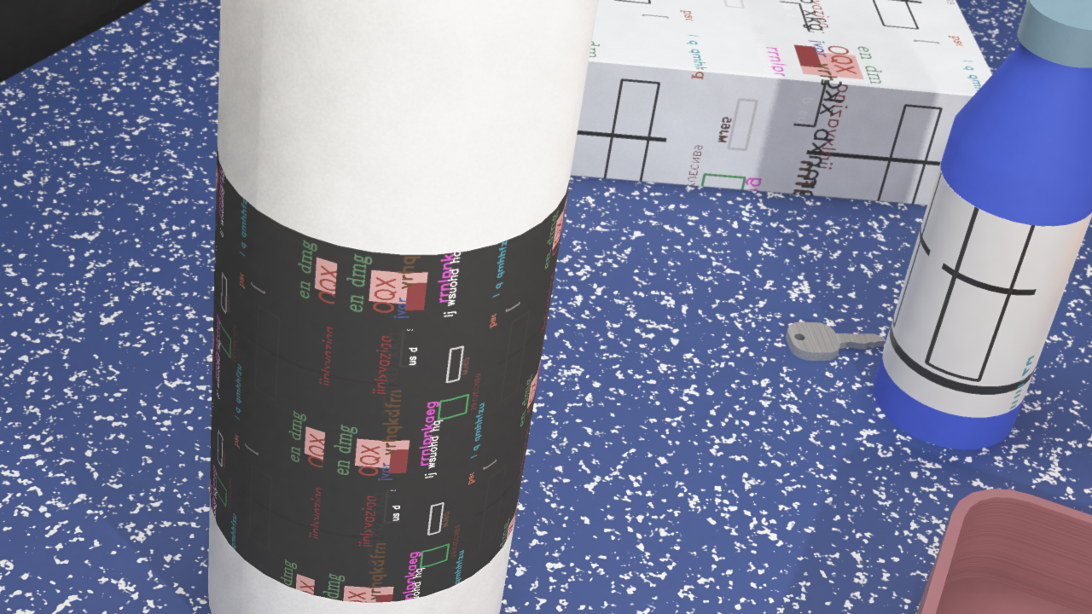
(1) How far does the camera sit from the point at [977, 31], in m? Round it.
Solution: ~0.90 m
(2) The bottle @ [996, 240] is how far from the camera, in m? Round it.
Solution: ~0.58 m
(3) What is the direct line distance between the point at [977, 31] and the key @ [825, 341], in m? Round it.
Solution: ~0.30 m
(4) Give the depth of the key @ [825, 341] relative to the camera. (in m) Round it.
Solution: ~0.66 m
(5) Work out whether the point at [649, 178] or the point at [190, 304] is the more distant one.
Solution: the point at [649, 178]
